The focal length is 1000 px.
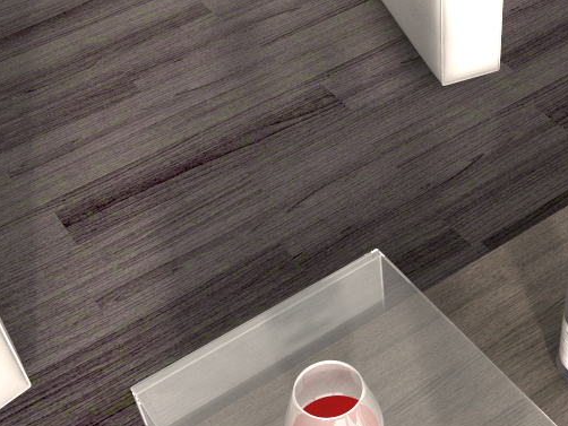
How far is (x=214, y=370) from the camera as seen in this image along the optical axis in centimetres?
134

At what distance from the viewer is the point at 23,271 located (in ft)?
6.55

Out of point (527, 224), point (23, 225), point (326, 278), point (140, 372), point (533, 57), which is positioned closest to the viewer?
point (326, 278)

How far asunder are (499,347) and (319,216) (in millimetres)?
658

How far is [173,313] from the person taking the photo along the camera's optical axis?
1876 millimetres

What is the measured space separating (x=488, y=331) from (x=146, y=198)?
90cm

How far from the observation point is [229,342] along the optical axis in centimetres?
137

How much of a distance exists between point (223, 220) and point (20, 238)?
407 mm

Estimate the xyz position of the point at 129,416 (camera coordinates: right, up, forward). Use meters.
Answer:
(-0.26, -0.34, 1.73)

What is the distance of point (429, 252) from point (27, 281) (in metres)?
0.77

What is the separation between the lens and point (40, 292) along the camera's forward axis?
1.95 meters

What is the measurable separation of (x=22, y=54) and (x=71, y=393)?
1059 millimetres

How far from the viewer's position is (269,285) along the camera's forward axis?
6.22ft

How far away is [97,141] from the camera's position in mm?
2251

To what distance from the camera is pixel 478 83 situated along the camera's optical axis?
2250mm

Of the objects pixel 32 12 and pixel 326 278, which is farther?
pixel 32 12

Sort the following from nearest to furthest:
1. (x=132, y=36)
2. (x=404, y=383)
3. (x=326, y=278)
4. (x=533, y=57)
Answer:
(x=404, y=383) → (x=326, y=278) → (x=533, y=57) → (x=132, y=36)

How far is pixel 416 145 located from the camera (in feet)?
6.98

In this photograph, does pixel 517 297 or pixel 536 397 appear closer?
pixel 536 397

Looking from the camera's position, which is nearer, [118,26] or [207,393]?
[207,393]

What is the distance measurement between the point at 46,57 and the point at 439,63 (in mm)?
973

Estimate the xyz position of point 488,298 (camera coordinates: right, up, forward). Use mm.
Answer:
(308, -130, 1492)

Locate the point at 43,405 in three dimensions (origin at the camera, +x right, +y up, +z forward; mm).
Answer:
(-411, -330, 1766)
